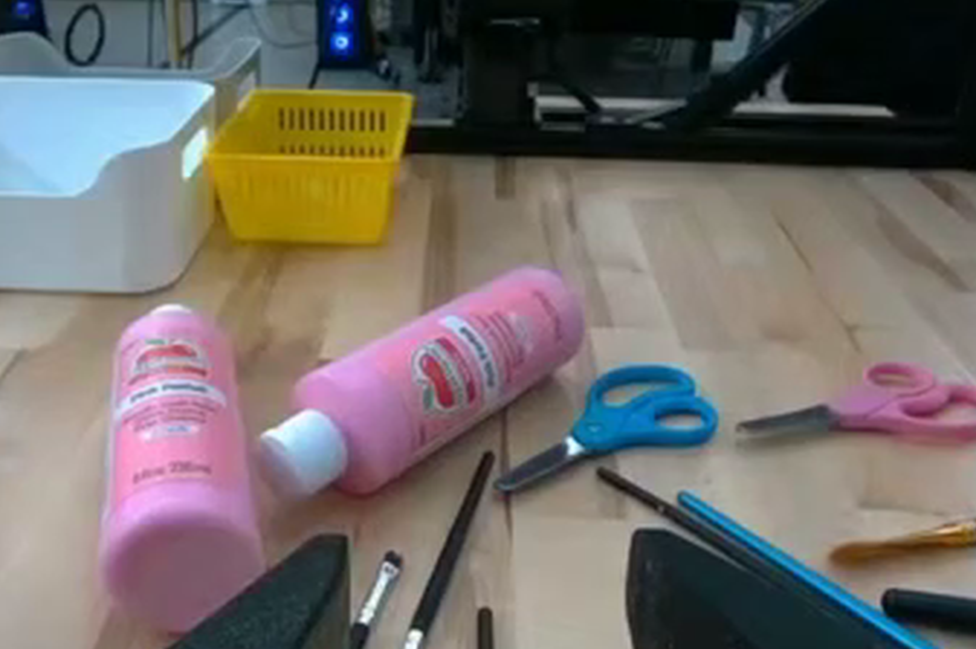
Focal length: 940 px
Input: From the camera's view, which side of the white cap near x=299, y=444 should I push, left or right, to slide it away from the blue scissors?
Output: Right
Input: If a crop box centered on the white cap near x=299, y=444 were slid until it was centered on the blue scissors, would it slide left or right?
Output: Right
